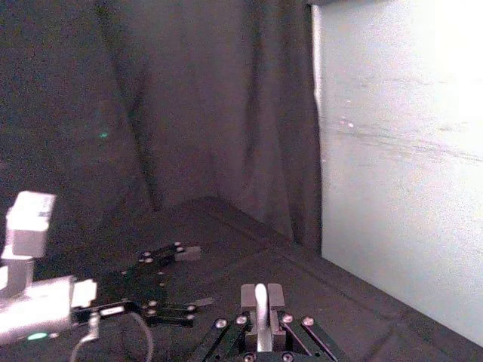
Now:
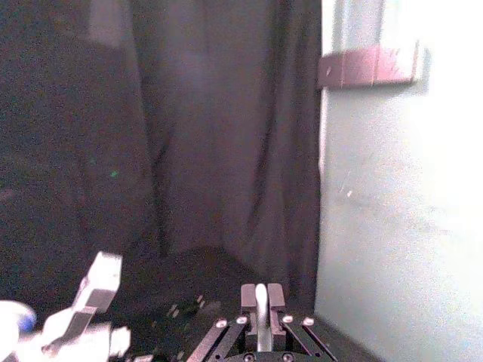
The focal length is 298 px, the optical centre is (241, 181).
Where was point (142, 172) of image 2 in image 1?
[118, 122]
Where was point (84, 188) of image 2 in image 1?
[56, 144]
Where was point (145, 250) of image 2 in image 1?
[136, 207]
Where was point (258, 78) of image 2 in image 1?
[236, 0]
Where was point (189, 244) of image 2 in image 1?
[183, 197]
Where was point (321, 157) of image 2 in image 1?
[317, 88]
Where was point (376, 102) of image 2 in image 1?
[376, 10]
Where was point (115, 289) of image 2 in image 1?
[43, 231]
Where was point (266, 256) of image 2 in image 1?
[267, 202]
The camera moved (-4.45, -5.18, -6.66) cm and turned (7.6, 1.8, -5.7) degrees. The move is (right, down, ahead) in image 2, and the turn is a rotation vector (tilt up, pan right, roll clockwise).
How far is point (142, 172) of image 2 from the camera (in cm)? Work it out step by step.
In image 1: (118, 122)
Lens distortion: small
Corrected for the turn = (118, 122) rotated by (-7.6, -1.8, 5.7) degrees = (114, 149)
Parallax in x = 114 - 142 = -28 px
Pixels from centre = 114 - 241 = -127 px
Depth = (focal length * move right - pixels from centre * move ahead) / parallax = (298 * (-4.45) - (-127) * (-6.66)) / (-28) = (-1326.1 - 845.82) / (-28) = -2171.92 / (-28) = 77.6 cm
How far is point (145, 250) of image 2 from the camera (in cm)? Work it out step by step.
In image 1: (136, 207)
Lens distortion: small
Corrected for the turn = (136, 207) rotated by (-7.6, -1.8, 5.7) degrees = (119, 237)
Parallax in x = 119 - 145 = -26 px
Pixels from centre = 119 - 241 = -122 px
Depth = (focal length * move right - pixels from centre * move ahead) / parallax = (298 * (-4.45) - (-122) * (-6.66)) / (-26) = (-1326.1 - 812.52) / (-26) = -2138.62 / (-26) = 82.3 cm
